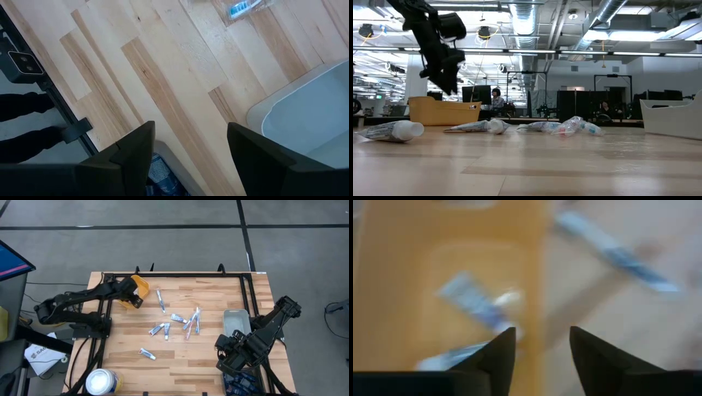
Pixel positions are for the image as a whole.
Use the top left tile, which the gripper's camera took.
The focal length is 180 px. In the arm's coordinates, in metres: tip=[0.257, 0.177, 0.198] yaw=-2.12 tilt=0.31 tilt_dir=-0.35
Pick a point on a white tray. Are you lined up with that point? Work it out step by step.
White tray: at (305, 120)
Going straight down, the gripper lands at: (187, 103)
Offset right in the picture ~ 0.208 m
Offset up in the picture ~ -0.028 m
Picture right, in the arm's axes = (cos(yaw), sin(yaw)) = (cos(-2.12), sin(-2.12)) = (-0.522, -0.853)
Picture up, in the arm's axes = (-sin(yaw), cos(yaw)) = (0.853, -0.522)
Move = offset right * picture right + offset up * picture up = 0.208 * (-0.522, -0.853) + (-0.028) * (0.853, -0.522) = (-0.132, -0.163) m
Target = tip + move = (0.257, 0.177) + (-0.132, -0.163) = (0.125, 0.014) m
Distance to move = sqrt((-0.132)**2 + (-0.163)**2) = 0.210 m
Lined up (within 0.02 m)? 0.210 >= 0.02, so no
